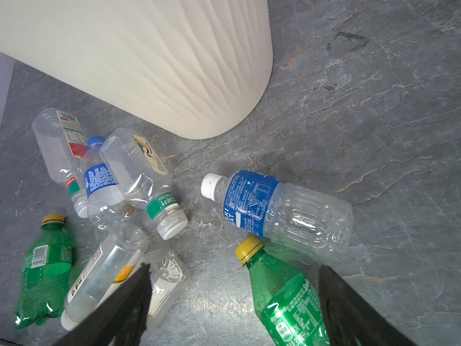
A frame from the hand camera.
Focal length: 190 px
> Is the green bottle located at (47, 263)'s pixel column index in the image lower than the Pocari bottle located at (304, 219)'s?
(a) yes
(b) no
a
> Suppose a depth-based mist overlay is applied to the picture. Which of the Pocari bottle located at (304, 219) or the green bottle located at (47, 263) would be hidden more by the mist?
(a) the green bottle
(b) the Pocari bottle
a
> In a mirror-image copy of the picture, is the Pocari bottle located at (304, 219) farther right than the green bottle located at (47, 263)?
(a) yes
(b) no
b
